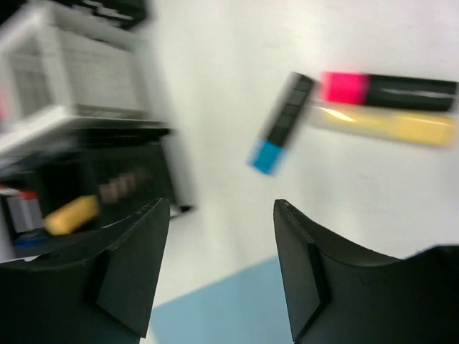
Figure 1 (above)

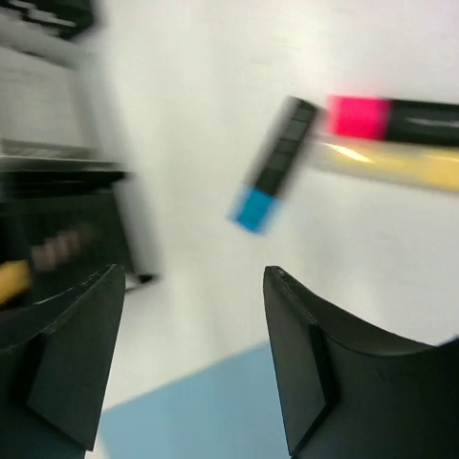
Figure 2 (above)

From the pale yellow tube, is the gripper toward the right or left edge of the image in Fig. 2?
left
